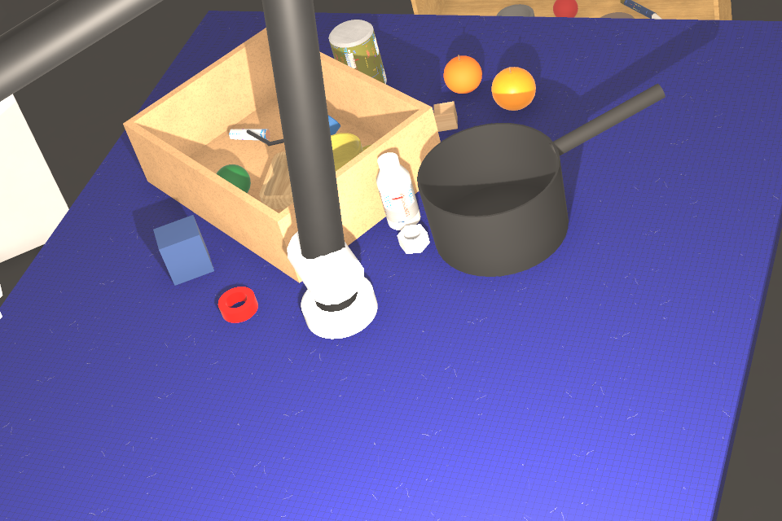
Taking depth into account, what's the distance between the bottle at (397, 192) and the surface at (393, 1)? Answer in m. Answer in JSON. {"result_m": 2.1}
For my depth test, please say which of the pot at (502, 184) and the surface at (7, 19) is the farther object. Answer in JSON. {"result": "surface at (7, 19)"}
Say the depth of the bottle at (397, 192). Answer in m. Answer in JSON. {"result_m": 2.0}
The can at (358, 48) is less than 1.2 m from camera, true? Answer in JSON. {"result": false}
Measured from the camera, is the surface at (393, 1) farther than the surface at (543, 186)? Answer in JSON. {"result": true}
Estimate the distance between the camera and the nut at (410, 241). Answer in m. Answer in JSON. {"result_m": 2.0}
